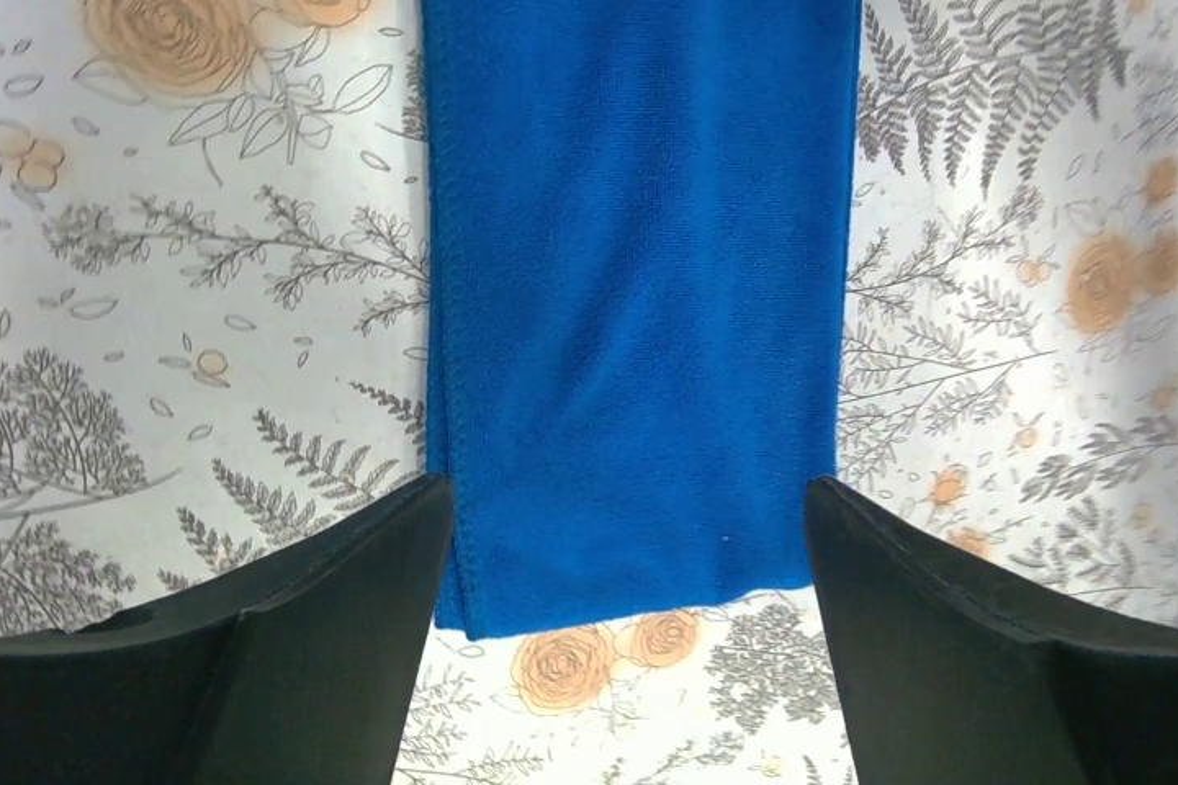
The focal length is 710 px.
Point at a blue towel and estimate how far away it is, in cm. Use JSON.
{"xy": [643, 121], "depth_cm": 22.9}
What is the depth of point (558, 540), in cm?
24.9
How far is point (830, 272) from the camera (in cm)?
26.4
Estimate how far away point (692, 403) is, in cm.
25.5
